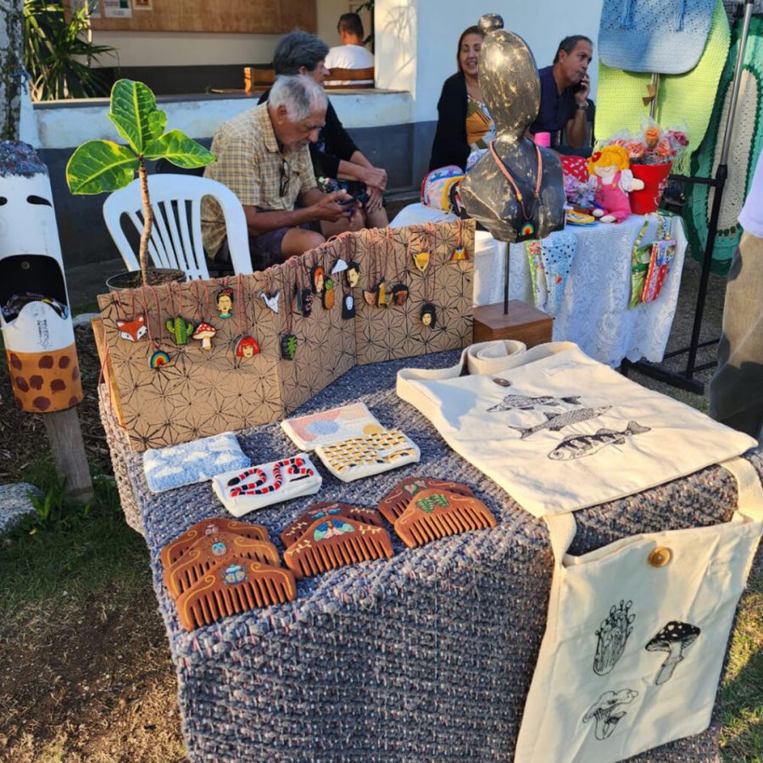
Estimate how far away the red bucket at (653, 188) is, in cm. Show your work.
Edge pixels: (649, 164), (649, 214)
True size ≈ 18.8 cm
Apparent size = 214 − 164 = 50 px
Focal length ≈ 710 px
Depth = focal length × true size / apparent size = 710 × 18.8 / 50 = 267.0 cm
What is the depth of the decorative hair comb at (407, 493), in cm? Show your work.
Edge pixels: (380, 513), (465, 485)
True size ≈ 13.4 cm
Apparent size = √((465 − 380)² + (513 − 485)²) = 89 px
Depth = focal length × true size / apparent size = 710 × 13.4 / 89 = 106.9 cm
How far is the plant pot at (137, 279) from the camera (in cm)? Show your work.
Edge pixels: (106, 282), (185, 272)
True size ≈ 15.1 cm
Apparent size = √((185 − 106)² + (282 − 272)²) = 80 px
Depth = focal length × true size / apparent size = 710 × 15.1 / 80 = 134.0 cm
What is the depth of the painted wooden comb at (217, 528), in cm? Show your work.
Edge pixels: (159, 557), (267, 529)
True size ≈ 15.1 cm
Apparent size = √((267 − 159)² + (557 − 529)²) = 112 px
Depth = focal length × true size / apparent size = 710 × 15.1 / 112 = 95.7 cm
